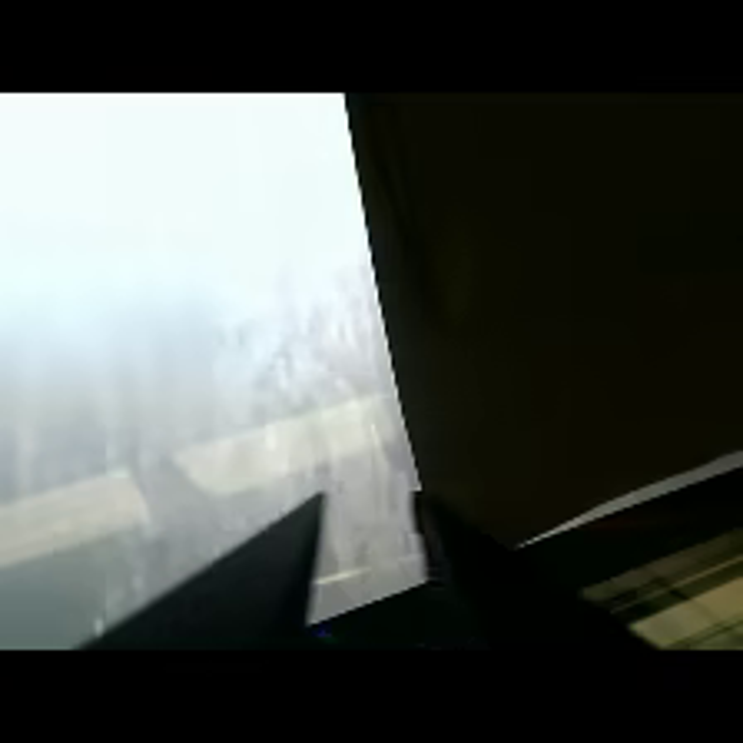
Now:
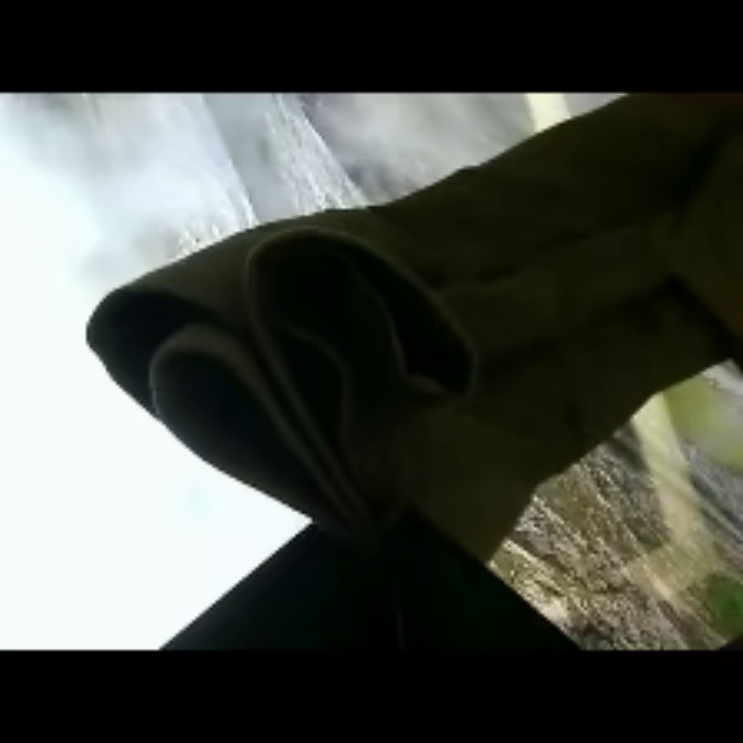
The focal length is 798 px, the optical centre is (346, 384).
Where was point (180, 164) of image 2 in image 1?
out of view
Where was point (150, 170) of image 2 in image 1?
out of view
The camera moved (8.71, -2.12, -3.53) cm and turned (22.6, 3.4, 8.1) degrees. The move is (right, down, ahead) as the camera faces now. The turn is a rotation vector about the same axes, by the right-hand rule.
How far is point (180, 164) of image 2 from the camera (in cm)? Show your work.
Same point in image 1: out of view, so can't triangulate
Estimated depth ≈ 39.1 cm
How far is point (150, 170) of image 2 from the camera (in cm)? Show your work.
Same point in image 1: out of view, so can't triangulate
Estimated depth ≈ 38.5 cm
